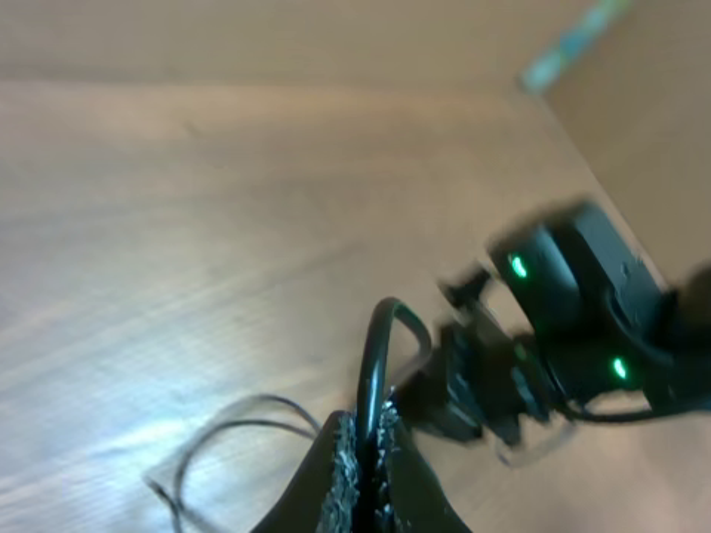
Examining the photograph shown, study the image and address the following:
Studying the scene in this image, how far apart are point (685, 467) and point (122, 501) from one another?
2.323 ft

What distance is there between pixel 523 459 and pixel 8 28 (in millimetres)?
676

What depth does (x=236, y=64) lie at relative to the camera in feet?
1.956

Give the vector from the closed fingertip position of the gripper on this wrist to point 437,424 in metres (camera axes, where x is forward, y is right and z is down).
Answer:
(0.249, 0.057, 0.080)

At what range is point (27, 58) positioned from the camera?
18.82 inches

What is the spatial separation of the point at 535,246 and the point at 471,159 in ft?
1.703

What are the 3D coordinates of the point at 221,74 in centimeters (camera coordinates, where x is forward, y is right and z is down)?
(60.0, -16.6, -23.7)

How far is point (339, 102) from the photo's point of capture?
26.99 inches

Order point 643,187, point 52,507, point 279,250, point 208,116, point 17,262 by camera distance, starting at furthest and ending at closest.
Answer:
point 643,187 > point 208,116 > point 279,250 > point 17,262 > point 52,507

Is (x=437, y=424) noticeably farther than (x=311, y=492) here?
Yes

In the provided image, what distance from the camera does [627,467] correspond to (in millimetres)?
603

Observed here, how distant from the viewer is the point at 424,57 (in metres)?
0.742

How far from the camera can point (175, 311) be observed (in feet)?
1.462

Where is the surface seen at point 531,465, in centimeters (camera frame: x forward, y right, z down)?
(53.8, 20.0, 22.7)

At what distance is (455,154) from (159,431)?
1.867 feet

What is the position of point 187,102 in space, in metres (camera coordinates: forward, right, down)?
(0.565, -0.195, -0.190)

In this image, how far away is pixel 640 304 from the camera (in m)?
0.273

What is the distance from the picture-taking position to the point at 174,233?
480 mm

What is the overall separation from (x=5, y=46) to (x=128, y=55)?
107mm

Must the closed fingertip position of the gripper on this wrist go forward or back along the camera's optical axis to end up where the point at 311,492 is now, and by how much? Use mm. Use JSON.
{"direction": "back", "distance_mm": 32}

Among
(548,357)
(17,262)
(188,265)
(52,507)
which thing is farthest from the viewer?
(188,265)

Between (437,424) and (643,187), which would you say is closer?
(437,424)

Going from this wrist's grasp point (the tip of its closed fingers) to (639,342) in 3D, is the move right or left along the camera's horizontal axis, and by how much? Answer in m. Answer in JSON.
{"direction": "right", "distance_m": 0.152}

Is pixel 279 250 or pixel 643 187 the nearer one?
pixel 279 250

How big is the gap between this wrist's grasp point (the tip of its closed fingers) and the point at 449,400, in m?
0.238

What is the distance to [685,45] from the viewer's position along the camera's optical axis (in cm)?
76.2

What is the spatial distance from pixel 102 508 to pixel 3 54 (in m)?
0.423
